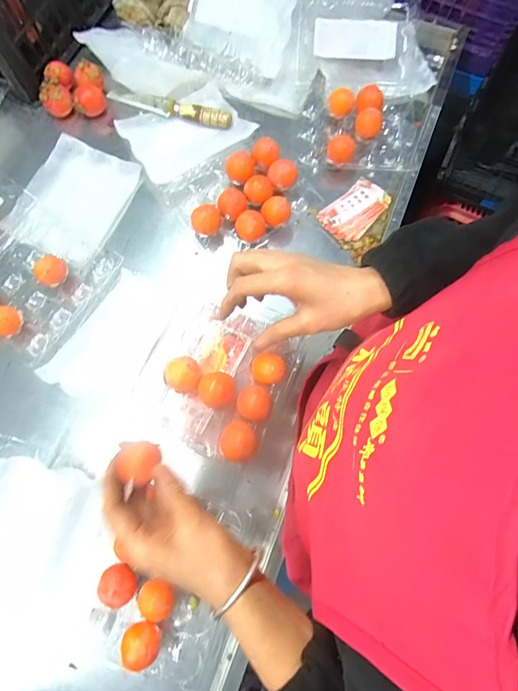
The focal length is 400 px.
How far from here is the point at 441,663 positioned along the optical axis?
0.502 feet

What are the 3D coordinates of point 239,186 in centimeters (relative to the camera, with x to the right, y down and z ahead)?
(-3.0, -24.7, 62.7)

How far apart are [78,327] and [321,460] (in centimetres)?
41.6

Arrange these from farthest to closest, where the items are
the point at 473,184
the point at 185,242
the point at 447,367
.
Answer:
the point at 473,184
the point at 185,242
the point at 447,367

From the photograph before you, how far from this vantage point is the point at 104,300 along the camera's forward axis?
23.05 inches

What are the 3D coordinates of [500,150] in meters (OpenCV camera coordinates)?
(0.524, -0.423, 0.874)

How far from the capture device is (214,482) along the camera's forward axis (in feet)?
1.744

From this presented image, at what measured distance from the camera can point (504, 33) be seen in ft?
2.381

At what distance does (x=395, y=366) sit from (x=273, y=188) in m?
0.439

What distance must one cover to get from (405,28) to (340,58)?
0.122m

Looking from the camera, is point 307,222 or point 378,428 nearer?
point 378,428

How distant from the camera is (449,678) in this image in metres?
0.148

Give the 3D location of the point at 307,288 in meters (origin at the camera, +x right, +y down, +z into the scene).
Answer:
(0.044, -0.052, 0.365)

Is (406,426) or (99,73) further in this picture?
(99,73)

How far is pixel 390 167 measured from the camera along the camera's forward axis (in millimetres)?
640

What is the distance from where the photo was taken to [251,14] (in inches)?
26.43

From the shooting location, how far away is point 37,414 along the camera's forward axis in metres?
0.548

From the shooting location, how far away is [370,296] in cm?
36.1

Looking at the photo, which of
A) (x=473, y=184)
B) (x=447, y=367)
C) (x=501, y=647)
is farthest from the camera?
(x=473, y=184)

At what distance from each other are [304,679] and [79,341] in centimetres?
46.1

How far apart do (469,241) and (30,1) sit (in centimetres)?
72.8

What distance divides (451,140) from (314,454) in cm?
92.6

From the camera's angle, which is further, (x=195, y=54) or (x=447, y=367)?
(x=195, y=54)
